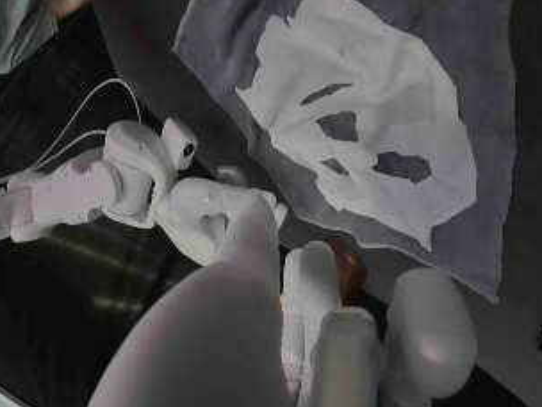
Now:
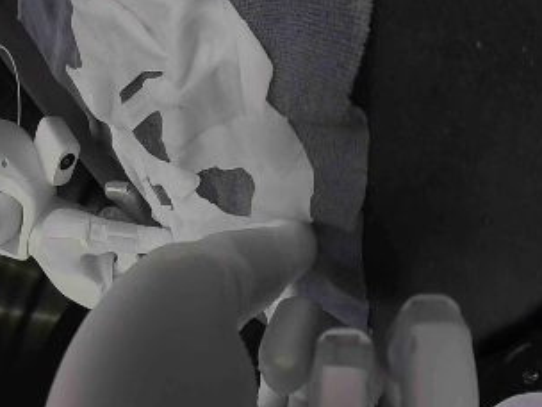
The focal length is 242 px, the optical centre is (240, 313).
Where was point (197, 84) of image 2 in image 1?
[396, 96]
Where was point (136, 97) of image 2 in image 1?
[319, 101]
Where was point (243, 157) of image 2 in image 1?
[422, 148]
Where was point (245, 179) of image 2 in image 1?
[420, 163]
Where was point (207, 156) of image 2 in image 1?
[391, 143]
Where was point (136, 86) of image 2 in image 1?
[322, 94]
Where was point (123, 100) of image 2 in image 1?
[302, 105]
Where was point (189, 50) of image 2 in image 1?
[395, 72]
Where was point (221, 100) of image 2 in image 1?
[411, 108]
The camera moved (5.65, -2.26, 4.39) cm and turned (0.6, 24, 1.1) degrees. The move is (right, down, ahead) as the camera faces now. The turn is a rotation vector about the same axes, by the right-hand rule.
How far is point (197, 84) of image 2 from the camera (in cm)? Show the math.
Same point in image 1: (396, 96)
Lens distortion: too large to triangulate
Estimated depth ≈ 8.3 cm
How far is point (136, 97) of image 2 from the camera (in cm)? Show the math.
Same point in image 1: (319, 101)
Lens distortion: too large to triangulate
Estimated depth ≈ 11.9 cm
